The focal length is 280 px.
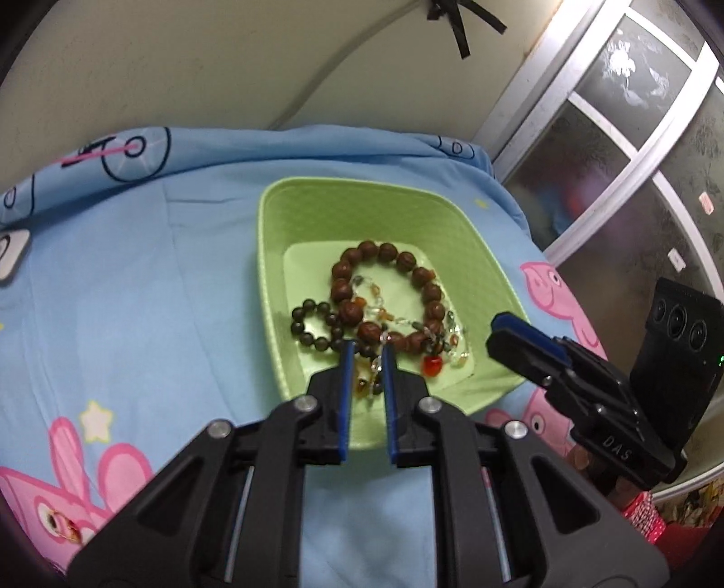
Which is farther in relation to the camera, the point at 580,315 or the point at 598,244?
the point at 598,244

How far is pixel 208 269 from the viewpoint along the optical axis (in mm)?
173

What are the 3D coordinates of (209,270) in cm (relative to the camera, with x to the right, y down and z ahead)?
(-10.9, -1.2, 17.2)

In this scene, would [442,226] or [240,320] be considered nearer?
[240,320]

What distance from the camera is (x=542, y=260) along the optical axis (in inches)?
13.93

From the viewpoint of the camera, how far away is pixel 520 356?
13.0cm

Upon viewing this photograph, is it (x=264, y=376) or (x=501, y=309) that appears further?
(x=501, y=309)

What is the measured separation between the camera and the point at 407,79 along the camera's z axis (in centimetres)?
28.1

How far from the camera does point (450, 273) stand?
236 millimetres

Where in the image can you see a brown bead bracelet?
(389, 288)

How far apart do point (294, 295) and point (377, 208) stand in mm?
98

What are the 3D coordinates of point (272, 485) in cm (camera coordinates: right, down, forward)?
(-2.0, 4.3, 4.7)

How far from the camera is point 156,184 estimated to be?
178 millimetres

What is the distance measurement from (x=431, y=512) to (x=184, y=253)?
245 millimetres

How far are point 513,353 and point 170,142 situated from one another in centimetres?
29.6

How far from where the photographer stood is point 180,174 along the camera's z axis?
0.190 m

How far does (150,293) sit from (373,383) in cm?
15.8

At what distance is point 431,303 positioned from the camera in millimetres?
208
